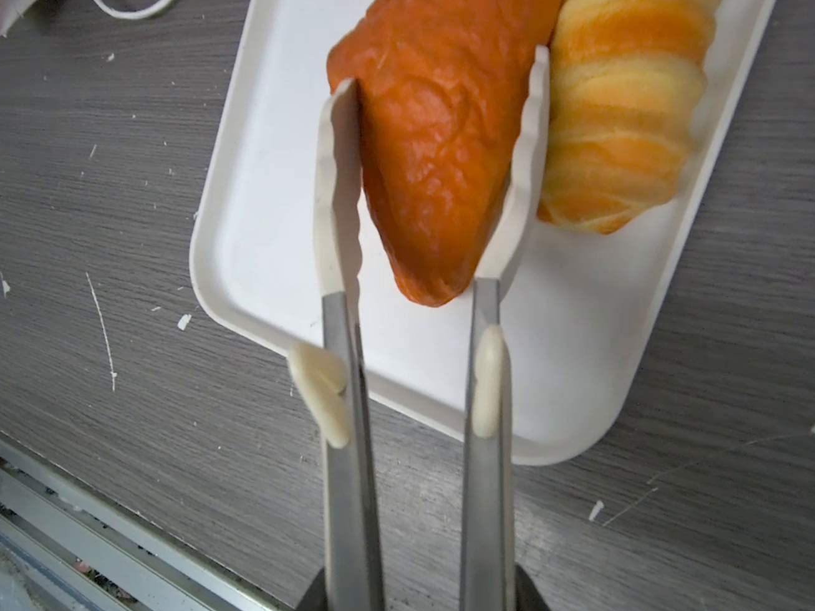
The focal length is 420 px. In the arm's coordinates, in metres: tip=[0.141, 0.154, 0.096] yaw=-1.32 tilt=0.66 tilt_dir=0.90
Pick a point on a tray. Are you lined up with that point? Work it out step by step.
Tray: at (588, 292)
Where the gripper would land if lowered straight down: (506, 485)
Gap right in the picture ≈ 0.034 m
Gap up in the picture ≈ 0.072 m
Picture right, in the arm's axes = (cos(yaw), sin(yaw)) = (cos(-1.32), sin(-1.32)) = (0.248, -0.969)
Picture up, in the arm's axes = (-sin(yaw), cos(yaw)) = (0.969, 0.248)
Move = gap right × picture right + gap up × picture up = 0.034 × (0.248, -0.969) + 0.072 × (0.969, 0.248) = (0.078, -0.015) m
Target = tip + move = (0.141, 0.154) + (0.078, -0.015) = (0.219, 0.139) m
Distance to move = √(0.078² + (-0.015)²) = 0.079 m
Lined up (within 0.02 m)? 0.079 ≥ 0.02, so no
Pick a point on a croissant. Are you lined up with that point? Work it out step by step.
Croissant: at (633, 35)
Where the gripper would land if lowered straight down: (506, 485)
Gap right in the picture ≈ 0.049 m
Gap up in the picture ≈ 0.140 m
Picture right, in the arm's axes = (cos(yaw), sin(yaw)) = (cos(-1.32), sin(-1.32)) = (0.248, -0.969)
Picture up, in the arm's axes = (-sin(yaw), cos(yaw)) = (0.969, 0.248)
Move = gap right × picture right + gap up × picture up = 0.049 × (0.248, -0.969) + 0.140 × (0.969, 0.248) = (0.148, -0.013) m
Target = tip + move = (0.141, 0.154) + (0.148, -0.013) = (0.289, 0.141) m
Distance to move = √(0.148² + (-0.013)²) = 0.149 m
Lined up (within 0.02 m)? 0.149 ≥ 0.02, so no
